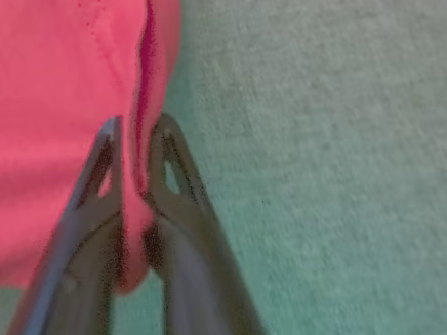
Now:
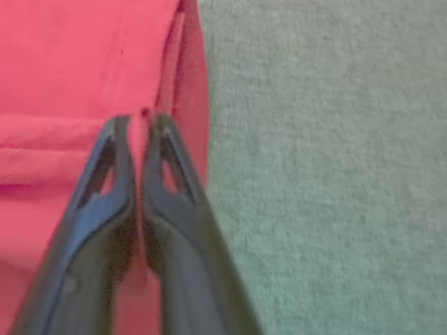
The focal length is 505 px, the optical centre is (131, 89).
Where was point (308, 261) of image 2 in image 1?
out of view
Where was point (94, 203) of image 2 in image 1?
on the gripper
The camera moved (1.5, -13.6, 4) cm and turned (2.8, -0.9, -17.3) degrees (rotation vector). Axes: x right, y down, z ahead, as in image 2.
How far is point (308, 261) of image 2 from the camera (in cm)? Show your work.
Same point in image 1: out of view, so can't triangulate
Estimated depth ~ 13.7 cm
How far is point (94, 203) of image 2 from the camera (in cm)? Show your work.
Same point in image 1: it moves with the camera, so can't triangulate
Estimated depth ~ 7.9 cm
